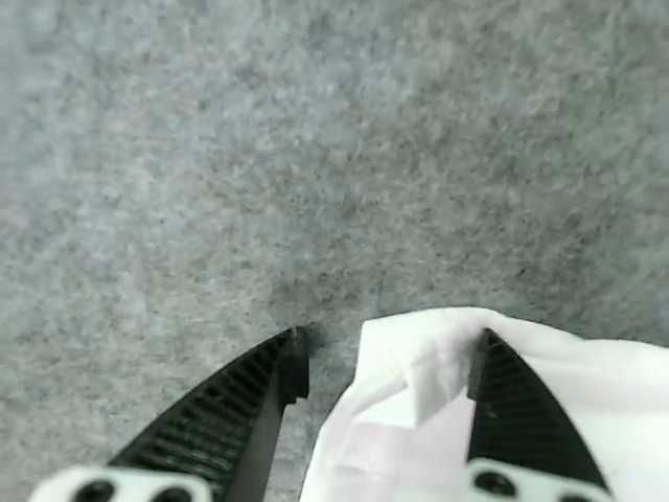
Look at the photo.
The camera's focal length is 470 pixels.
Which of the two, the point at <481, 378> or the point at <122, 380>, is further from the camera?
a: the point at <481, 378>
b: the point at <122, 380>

b

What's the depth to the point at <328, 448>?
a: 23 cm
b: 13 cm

b

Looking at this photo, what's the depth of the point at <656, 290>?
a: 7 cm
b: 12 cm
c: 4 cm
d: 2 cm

b

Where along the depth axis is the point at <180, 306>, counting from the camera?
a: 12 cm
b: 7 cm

a

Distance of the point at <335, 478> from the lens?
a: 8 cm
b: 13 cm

b

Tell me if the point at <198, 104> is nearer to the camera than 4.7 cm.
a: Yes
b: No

b

